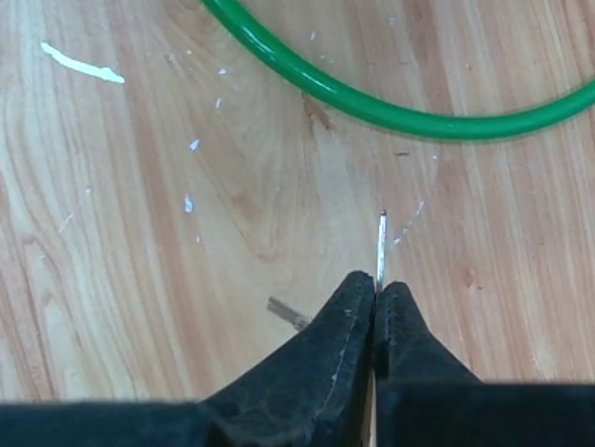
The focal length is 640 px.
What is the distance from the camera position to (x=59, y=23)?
281 millimetres

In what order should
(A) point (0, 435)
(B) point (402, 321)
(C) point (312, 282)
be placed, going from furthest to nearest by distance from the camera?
(C) point (312, 282) → (B) point (402, 321) → (A) point (0, 435)

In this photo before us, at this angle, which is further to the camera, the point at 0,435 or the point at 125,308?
the point at 125,308

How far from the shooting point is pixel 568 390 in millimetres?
33

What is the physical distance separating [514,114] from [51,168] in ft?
0.703

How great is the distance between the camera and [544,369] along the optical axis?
1.084ft

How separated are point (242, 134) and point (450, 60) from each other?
111mm

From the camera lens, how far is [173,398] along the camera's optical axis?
29.3 centimetres

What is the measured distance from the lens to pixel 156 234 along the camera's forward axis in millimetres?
290

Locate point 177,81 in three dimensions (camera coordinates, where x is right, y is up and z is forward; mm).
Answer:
(-51, 62, 291)

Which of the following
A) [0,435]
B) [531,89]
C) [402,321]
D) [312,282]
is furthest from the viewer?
[531,89]

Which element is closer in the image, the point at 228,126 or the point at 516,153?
the point at 228,126

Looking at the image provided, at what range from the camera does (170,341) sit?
293mm

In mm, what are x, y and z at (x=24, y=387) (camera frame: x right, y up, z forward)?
(-109, -67, 282)

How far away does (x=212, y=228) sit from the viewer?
0.295m

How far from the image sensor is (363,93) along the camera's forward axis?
29.8 centimetres

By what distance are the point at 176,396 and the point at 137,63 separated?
0.474 ft

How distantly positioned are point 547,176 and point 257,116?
0.511 ft

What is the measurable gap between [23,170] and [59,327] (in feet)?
0.216

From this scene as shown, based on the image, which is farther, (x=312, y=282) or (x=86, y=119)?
(x=312, y=282)

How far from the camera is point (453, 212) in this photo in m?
0.318

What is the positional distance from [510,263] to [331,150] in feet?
0.365

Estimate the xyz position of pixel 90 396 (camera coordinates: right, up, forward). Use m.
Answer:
(-0.085, -0.072, 0.287)
